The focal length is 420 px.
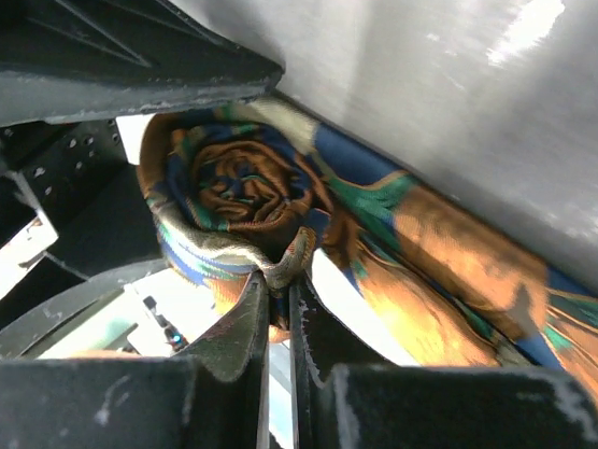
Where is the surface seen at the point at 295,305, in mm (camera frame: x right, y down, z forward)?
(-1, 21, 110)

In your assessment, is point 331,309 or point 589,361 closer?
point 589,361

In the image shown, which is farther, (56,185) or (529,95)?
(56,185)

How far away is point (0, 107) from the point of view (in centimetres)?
10.4

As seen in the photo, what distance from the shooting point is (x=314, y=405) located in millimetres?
47

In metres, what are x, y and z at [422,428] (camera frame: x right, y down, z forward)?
(0.009, 0.015, 0.032)

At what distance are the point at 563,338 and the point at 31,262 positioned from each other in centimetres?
18.7

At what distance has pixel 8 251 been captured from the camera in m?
0.170

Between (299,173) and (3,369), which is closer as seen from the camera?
(3,369)

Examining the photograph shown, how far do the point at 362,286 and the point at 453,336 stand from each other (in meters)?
0.037

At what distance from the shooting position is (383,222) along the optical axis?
0.440 feet

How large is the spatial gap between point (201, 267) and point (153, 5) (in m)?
0.080

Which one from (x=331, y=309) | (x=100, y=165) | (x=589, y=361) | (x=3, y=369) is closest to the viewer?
(x=3, y=369)

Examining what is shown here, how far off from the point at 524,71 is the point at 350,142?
0.054 meters

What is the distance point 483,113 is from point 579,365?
0.067 meters

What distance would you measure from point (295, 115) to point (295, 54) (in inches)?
0.80

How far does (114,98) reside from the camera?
11.0cm

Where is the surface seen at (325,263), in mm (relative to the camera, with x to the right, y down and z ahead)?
(12, 17, 186)

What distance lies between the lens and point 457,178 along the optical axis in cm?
10.6

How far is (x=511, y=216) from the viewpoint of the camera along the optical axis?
10.1 cm

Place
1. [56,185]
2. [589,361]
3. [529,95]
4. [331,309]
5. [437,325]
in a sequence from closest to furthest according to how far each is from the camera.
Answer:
[529,95]
[589,361]
[437,325]
[56,185]
[331,309]

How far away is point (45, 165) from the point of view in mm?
158

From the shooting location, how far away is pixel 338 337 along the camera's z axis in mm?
88
